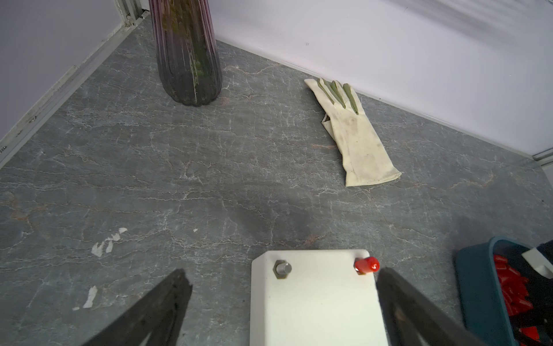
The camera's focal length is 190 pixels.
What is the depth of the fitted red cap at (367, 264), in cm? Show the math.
True size ~ 2.4 cm
Edge pixels: (354, 267), (379, 263)
Size in the image = sqrt((379 - 354)**2 + (267 - 263)**2) = 25 px
Depth = focal length * true size / size in the image = 190 * 2.4 / 25 = 18.2 cm
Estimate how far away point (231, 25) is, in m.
0.44
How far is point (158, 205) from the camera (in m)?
0.27
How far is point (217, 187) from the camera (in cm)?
30.1
